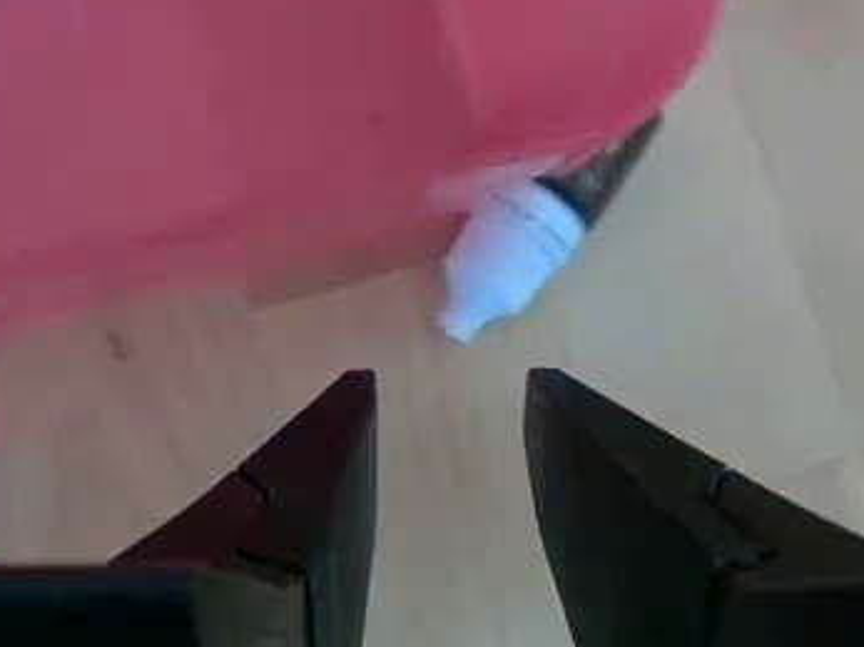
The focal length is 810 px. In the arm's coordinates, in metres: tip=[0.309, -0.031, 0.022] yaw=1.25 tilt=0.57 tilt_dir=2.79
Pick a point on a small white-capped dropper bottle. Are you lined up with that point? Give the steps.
Small white-capped dropper bottle: pixel (529, 240)
Spot straight below the gripper: (429, 406)
Offset right in the picture ≈ 0.015 m
Offset up in the picture ≈ 0.025 m
Picture right, in the arm's axes = (cos(yaw), sin(yaw)) = (cos(1.25), sin(1.25)) = (0.315, 0.949)
Picture up, in the arm's axes = (-sin(yaw), cos(yaw)) = (-0.949, 0.315)
Move = offset right * picture right + offset up * picture up = 0.015 * (0.315, 0.949) + 0.025 * (-0.949, 0.315) = (-0.019, 0.022) m
New position = tip + move = (0.309, -0.031) + (-0.019, 0.022) = (0.290, -0.009) m
Distance to move = sqrt((-0.019)^2 + 0.022^2) = 0.029 m
Lined up (within 0.02 m)? 0.029 >= 0.02, so no
